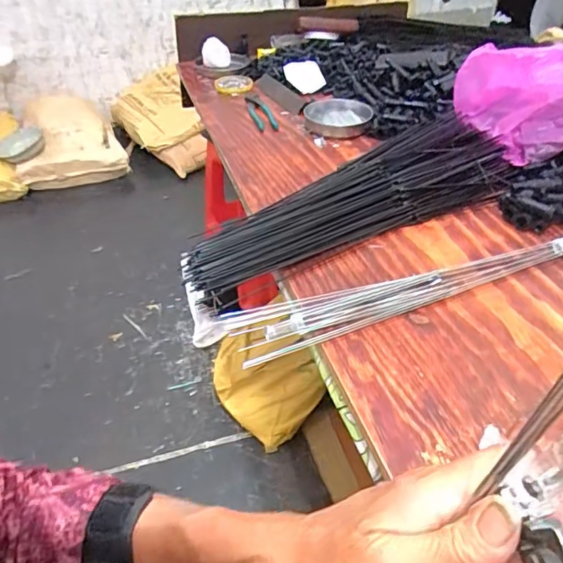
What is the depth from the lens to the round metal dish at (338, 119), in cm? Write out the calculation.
Opposite edges: (303, 118), (373, 118)
Physical span across the view ≈ 13.5 cm
Apparent span = 373 - 303 = 70 px
Focal length ≈ 510 px
Distance from the camera = focal length · physical span / apparent span = 510 · 13.5 / 70 = 98.4 cm
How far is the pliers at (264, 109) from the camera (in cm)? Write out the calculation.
Opposite edges: (252, 94), (275, 131)
Physical span across the view ≈ 8.8 cm
Apparent span = √((275 - 252)² + (131 - 94)²) = 44 px
Distance from the camera = focal length · physical span / apparent span = 510 · 8.8 / 44 = 102.0 cm
